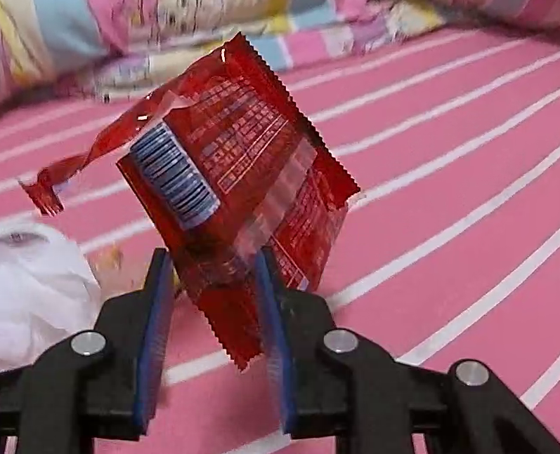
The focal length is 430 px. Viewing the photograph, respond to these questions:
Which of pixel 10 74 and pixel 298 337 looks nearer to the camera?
pixel 298 337

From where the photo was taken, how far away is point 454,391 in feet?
0.24

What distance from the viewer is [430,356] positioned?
0.23m

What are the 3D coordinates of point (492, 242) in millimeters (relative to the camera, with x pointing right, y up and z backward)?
(156, -16, -290)

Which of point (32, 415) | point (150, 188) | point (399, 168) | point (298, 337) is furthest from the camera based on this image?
point (399, 168)

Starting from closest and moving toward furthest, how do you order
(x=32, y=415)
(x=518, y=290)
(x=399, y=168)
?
(x=32, y=415) < (x=518, y=290) < (x=399, y=168)

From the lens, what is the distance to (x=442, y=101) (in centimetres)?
44.0

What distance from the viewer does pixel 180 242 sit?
4.71 inches

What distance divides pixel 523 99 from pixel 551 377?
1.135ft

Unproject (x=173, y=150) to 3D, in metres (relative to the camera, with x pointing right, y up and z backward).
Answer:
(-0.029, 0.021, -0.116)

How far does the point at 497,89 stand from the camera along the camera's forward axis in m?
0.45

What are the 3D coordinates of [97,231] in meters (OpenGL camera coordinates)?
(-0.144, -0.006, -0.324)

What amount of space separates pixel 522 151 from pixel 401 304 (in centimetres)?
21.8

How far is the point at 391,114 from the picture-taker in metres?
0.43

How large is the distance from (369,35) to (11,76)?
0.49 meters

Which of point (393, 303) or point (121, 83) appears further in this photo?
point (121, 83)

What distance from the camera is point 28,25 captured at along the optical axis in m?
0.43

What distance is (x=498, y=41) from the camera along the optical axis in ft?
1.85

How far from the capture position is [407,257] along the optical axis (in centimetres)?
29.1

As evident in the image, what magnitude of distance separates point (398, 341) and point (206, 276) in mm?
160

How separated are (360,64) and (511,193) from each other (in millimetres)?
277

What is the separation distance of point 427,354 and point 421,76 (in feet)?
1.21

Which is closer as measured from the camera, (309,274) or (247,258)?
(247,258)
